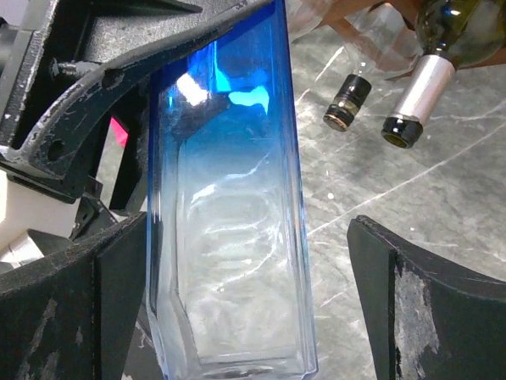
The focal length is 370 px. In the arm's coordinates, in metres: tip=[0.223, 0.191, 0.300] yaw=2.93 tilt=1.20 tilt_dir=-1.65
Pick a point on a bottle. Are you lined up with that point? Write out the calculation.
Bottle: at (475, 2)
Going straight down, the gripper lands at: (252, 220)
Offset right in the picture: about 0.128 m
Offset up in the picture: about 0.176 m
Picture right, in the arm's axes = (cos(yaw), sin(yaw)) = (cos(2.93), sin(2.93)) = (-0.978, 0.210)
Picture up, in the arm's axes = (-sin(yaw), cos(yaw)) = (-0.210, -0.978)
Move = offset right * picture right + offset up * picture up = 0.128 * (-0.978, 0.210) + 0.176 * (-0.210, -0.978) = (-0.162, -0.145) m
Target = tip + move = (0.223, 0.191) + (-0.162, -0.145) = (0.061, 0.046) m
Distance to move = sqrt((-0.162)^2 + (-0.145)^2) = 0.217 m
Lined up (within 0.02 m)? 0.217 >= 0.02, so no
